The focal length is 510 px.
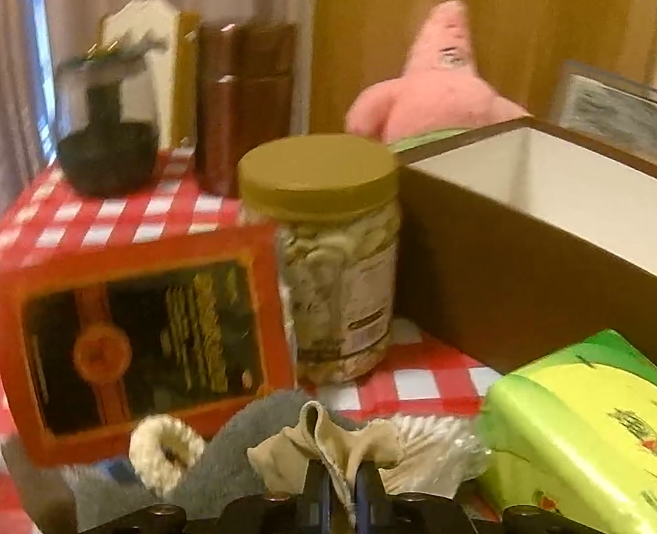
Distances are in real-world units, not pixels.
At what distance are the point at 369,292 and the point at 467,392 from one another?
0.096m

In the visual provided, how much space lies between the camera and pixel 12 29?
121.8 cm

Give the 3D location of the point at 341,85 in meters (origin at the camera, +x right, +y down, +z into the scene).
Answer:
(0.016, -0.241, 0.655)

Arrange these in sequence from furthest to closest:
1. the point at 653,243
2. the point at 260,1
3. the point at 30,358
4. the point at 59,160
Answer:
the point at 260,1
the point at 59,160
the point at 653,243
the point at 30,358

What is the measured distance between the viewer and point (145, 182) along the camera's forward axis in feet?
1.896

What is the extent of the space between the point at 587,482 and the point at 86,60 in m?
0.577

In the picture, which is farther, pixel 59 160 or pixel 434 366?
pixel 59 160

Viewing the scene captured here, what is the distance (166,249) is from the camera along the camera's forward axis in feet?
0.846

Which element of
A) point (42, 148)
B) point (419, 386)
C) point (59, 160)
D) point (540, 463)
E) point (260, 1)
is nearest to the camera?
point (540, 463)

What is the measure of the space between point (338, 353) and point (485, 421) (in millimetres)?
112

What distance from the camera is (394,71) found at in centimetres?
64.7

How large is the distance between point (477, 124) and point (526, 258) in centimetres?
28.2

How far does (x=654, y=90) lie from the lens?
0.517 metres

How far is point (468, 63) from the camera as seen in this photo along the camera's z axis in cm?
58.3

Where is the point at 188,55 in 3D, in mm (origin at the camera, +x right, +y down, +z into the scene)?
(-260, -403, 893)

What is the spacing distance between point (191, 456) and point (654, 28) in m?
0.801

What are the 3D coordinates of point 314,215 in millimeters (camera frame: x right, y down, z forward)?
(-7, -27, 273)

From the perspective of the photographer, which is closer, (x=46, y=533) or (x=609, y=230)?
(x=46, y=533)

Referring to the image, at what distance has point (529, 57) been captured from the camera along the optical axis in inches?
24.98

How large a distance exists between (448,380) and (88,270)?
0.768 ft

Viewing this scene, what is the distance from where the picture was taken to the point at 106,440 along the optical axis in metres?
0.241

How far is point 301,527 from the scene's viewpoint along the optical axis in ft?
0.275

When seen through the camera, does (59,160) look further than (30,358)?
Yes
